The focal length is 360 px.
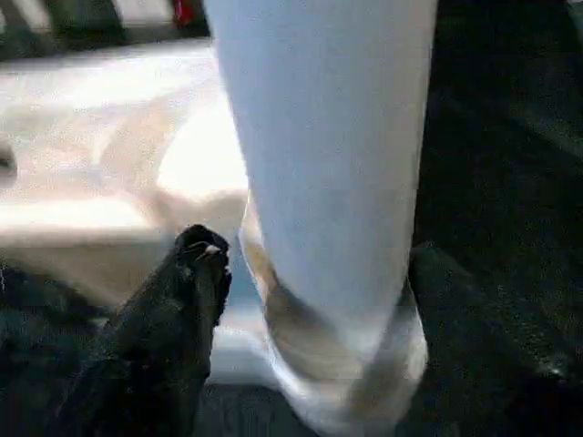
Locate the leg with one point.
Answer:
(328, 137)

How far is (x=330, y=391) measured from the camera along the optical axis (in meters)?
0.098

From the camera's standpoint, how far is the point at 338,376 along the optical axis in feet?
0.318

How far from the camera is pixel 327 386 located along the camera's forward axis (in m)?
0.097
